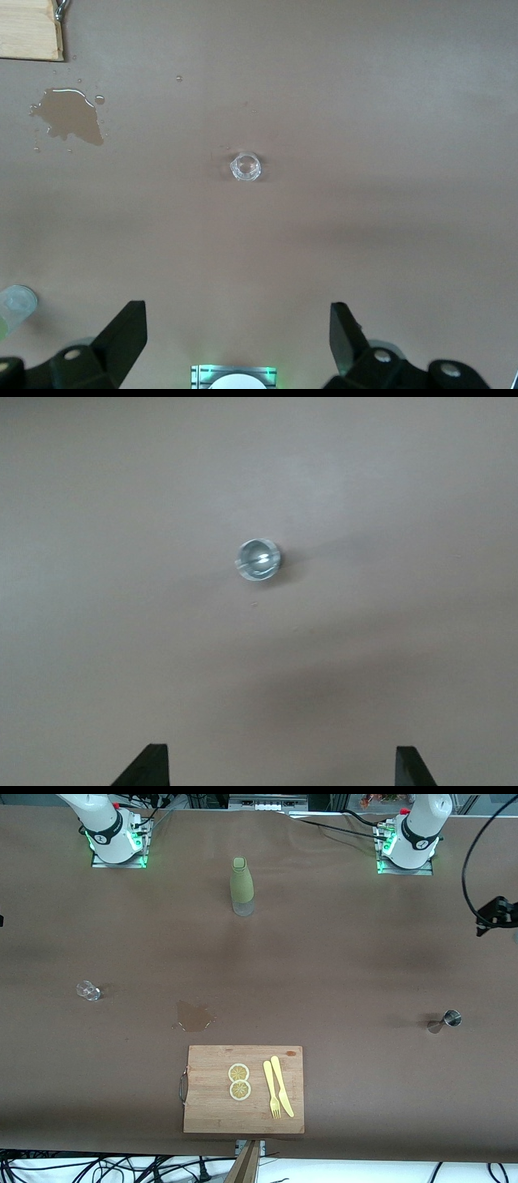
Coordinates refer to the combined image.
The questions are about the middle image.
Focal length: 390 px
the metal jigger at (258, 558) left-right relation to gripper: Left
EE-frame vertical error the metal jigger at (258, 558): Up: 9.5 cm
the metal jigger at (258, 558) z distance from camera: 53.3 cm
